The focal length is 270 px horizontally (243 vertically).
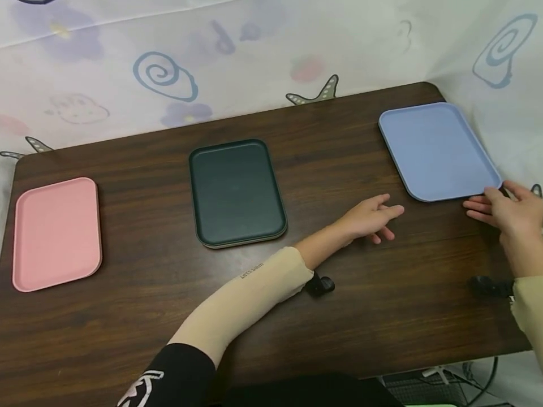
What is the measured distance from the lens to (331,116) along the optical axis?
2.154 ft

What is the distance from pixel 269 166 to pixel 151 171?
0.874 ft

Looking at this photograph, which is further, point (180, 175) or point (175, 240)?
point (180, 175)

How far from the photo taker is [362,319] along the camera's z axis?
47.2 cm

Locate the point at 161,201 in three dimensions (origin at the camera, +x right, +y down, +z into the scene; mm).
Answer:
(-234, -4, 559)

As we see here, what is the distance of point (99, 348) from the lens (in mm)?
437

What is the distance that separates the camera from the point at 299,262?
38.1cm

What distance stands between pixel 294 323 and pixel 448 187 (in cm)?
40.3

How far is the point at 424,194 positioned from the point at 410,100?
0.920ft

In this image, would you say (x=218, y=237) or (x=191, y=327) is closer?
(x=191, y=327)

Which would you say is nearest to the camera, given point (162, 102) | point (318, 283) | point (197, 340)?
point (197, 340)

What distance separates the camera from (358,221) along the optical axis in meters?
0.426

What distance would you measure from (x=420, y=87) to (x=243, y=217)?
55.4 cm

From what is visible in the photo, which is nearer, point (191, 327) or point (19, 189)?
point (191, 327)

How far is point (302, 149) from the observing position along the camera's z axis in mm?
604

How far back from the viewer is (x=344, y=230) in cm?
41.9

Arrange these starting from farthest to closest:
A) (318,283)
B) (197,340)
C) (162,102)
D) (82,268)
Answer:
(162,102)
(82,268)
(318,283)
(197,340)

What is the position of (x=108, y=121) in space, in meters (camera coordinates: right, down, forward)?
(-0.359, -0.201, 0.567)

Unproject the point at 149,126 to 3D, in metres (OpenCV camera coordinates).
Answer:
(-0.288, -0.202, 0.617)

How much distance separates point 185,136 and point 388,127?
1.493 feet

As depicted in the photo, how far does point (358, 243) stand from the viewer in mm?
525

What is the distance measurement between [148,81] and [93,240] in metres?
0.353

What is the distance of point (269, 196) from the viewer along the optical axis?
525mm
